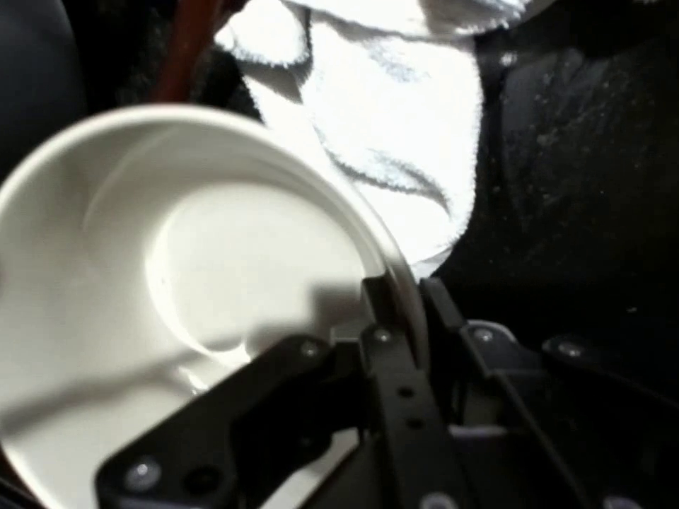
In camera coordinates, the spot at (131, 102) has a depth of 22.3 cm.
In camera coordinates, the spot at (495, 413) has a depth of 10.7 cm.
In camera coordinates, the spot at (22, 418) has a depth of 17.4 cm.
